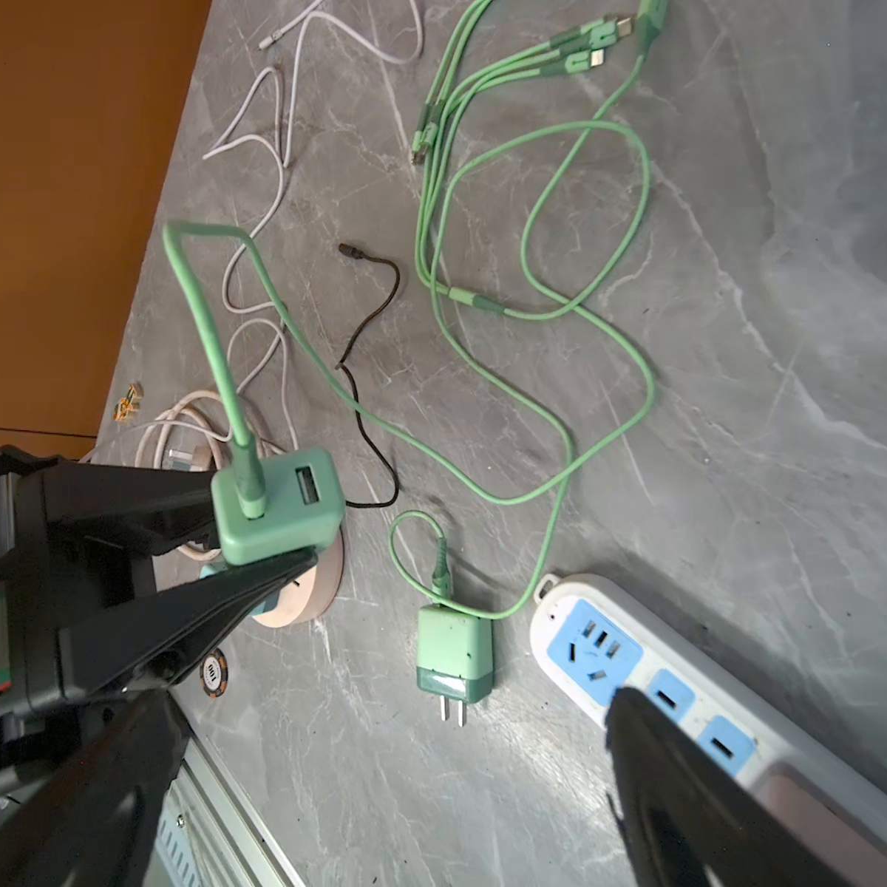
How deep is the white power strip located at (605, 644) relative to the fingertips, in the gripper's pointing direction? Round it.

11 centimetres

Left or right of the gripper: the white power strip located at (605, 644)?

right

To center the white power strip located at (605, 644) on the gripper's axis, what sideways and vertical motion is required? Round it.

10 centimetres to the right, 10 centimetres down

